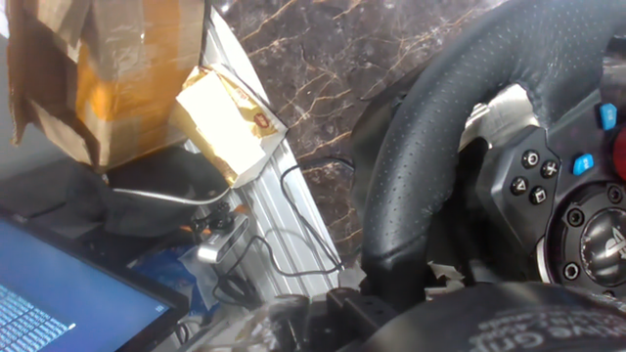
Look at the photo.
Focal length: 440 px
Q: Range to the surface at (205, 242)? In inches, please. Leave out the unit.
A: 21
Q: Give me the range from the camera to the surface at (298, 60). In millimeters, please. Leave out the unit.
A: 483
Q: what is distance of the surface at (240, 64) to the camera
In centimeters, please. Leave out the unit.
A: 52
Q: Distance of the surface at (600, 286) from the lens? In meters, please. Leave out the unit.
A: 0.24
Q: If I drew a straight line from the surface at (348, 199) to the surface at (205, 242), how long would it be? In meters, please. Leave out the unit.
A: 0.18
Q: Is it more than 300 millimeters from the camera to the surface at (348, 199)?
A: yes
